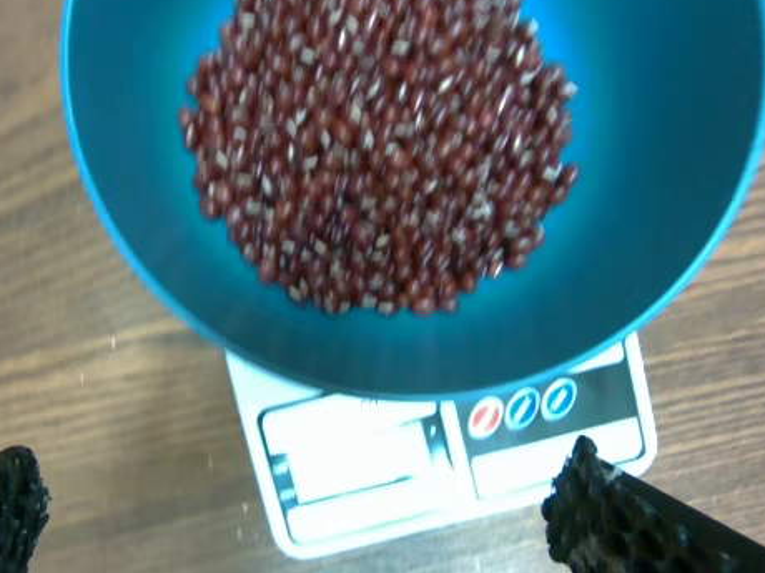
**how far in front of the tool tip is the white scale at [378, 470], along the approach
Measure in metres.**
0.085 m.

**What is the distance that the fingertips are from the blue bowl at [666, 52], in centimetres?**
15.3 cm in a straight line.

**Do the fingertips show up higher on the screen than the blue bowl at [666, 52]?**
No.

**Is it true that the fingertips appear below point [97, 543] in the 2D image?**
No.

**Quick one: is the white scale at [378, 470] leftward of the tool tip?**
no

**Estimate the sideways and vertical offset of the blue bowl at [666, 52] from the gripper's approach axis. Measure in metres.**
Shift 0.101 m right and 0.066 m up.

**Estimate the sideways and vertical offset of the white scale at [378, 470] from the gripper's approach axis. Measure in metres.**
You'd move 0.028 m right and 0.082 m down.

